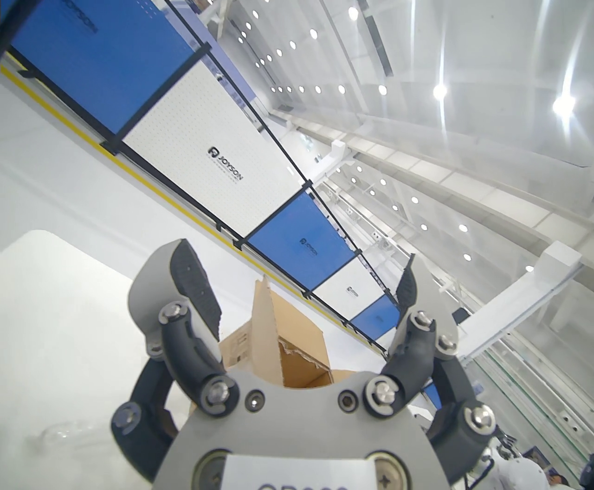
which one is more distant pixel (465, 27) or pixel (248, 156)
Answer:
Pixel (465, 27).
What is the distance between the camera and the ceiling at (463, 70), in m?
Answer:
5.74 m.
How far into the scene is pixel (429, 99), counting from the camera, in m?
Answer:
7.10 m.
